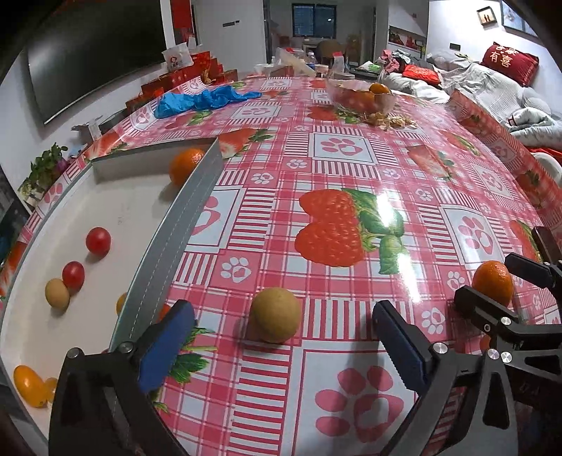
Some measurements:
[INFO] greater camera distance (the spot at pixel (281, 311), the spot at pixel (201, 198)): the spot at pixel (201, 198)
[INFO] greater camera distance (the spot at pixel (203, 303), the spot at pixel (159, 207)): the spot at pixel (159, 207)
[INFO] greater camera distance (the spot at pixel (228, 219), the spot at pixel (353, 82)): the spot at pixel (353, 82)
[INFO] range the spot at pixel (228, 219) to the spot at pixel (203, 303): 6.8 cm
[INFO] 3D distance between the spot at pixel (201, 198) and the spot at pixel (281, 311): 11.6 cm
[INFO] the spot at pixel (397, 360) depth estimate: 7.3 cm
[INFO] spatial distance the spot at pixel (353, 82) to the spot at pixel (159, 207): 40.0 cm
